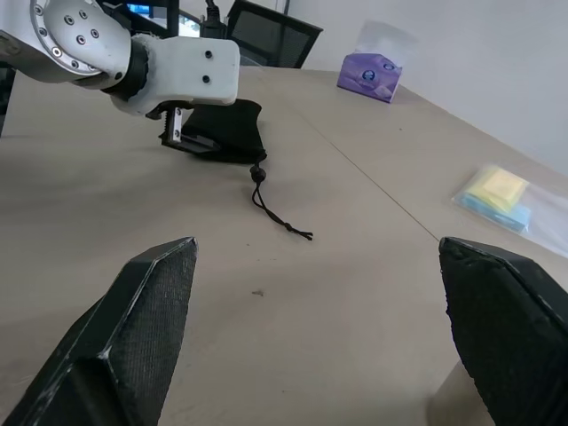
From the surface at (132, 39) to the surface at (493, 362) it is 30 cm.
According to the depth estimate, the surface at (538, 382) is 6 cm from the camera.
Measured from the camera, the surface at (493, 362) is 7 cm away.
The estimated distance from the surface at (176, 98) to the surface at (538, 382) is 28 cm.
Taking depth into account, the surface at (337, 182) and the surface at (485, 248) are 35 cm apart.
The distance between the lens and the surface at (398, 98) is 77 cm.
